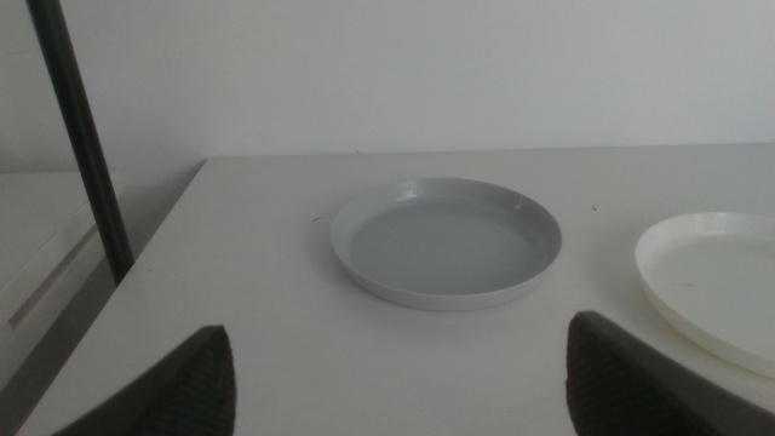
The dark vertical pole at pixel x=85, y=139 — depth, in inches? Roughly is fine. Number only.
16

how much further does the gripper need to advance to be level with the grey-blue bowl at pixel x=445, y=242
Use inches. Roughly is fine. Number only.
13

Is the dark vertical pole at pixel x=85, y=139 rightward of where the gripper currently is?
Nope

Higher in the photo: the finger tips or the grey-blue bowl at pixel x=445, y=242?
The grey-blue bowl at pixel x=445, y=242

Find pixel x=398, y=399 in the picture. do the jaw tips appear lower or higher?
Higher

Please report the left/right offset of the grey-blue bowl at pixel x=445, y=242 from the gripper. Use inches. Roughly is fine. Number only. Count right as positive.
2

